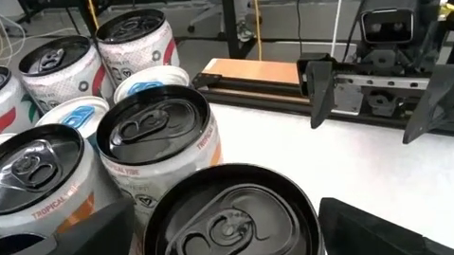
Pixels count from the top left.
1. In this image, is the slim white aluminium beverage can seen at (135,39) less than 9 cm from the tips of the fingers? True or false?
False
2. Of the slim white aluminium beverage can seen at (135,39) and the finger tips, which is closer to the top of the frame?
The slim white aluminium beverage can seen at (135,39)
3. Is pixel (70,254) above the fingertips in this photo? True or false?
False
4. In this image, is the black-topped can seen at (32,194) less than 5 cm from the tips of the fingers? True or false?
False
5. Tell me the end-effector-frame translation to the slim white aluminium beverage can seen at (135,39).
Left: 5.4 cm / up: 6.0 cm / forward: 13.4 cm
